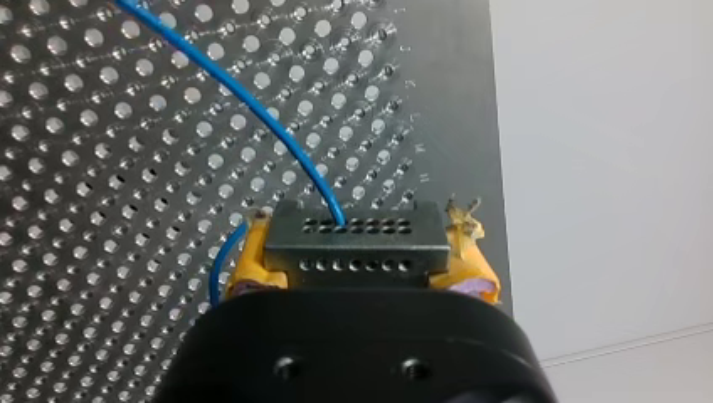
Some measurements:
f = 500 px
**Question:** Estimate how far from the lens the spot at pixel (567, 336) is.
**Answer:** 801 millimetres

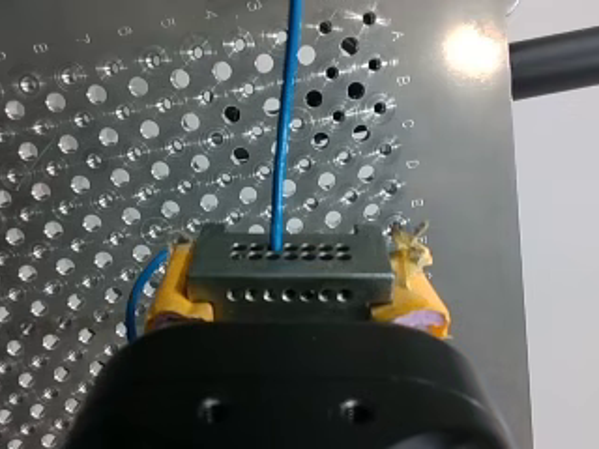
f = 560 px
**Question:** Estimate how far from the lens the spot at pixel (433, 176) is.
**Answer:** 304 millimetres

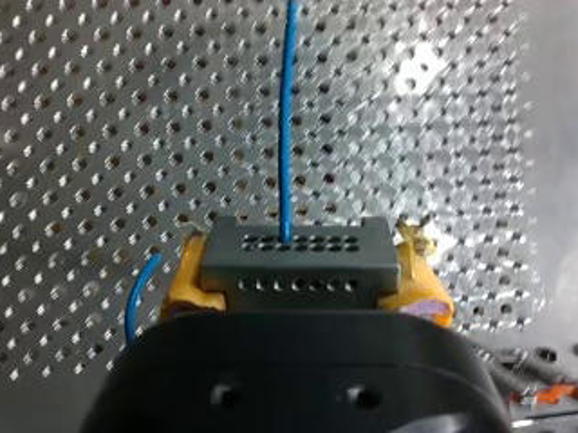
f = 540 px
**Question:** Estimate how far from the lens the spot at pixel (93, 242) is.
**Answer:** 372 millimetres

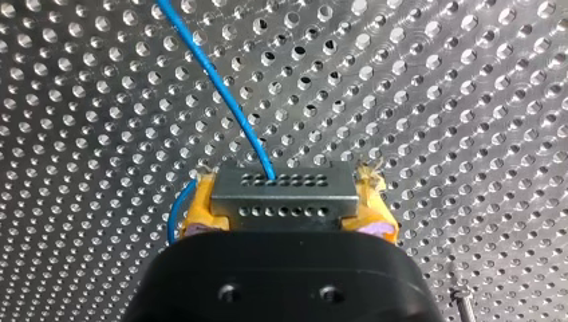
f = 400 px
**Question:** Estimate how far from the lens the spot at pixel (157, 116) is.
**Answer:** 292 millimetres

